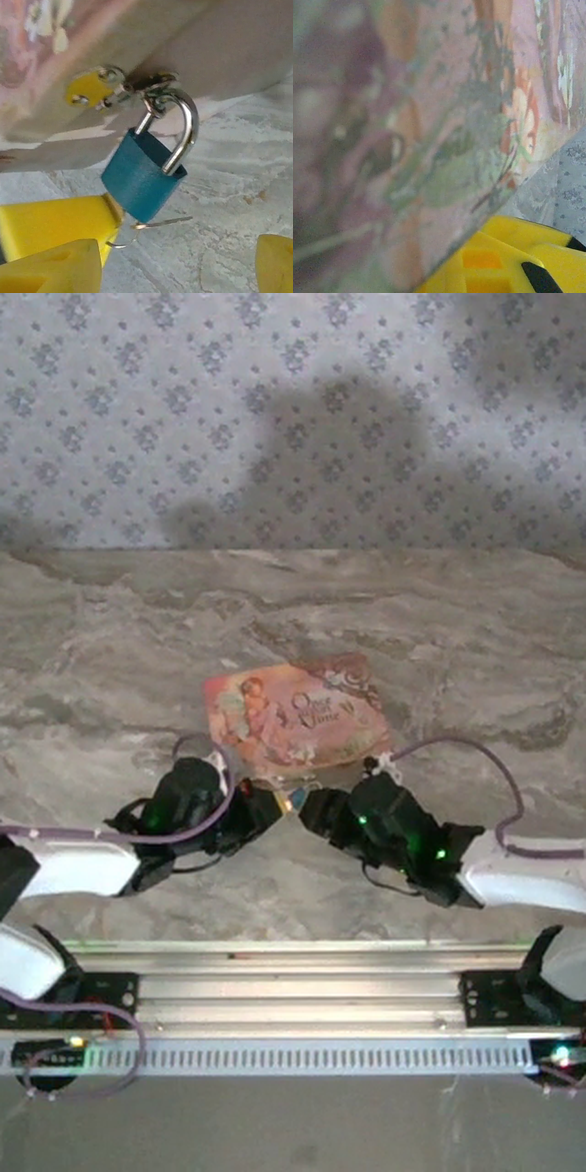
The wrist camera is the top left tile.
1. Which way should I jog the tool to line it up with the blue padlock at [145, 174], left or right?
Left.
2. In the tool frame, what's the up-or-down component of the offset to the blue padlock at [145, 174] from the tool axis? (Unit: centimeters)
Up: 1.3 cm.
3. What is the distance between the camera and the blue padlock at [145, 174]? (Unit: centimeters)
~10.5 cm.
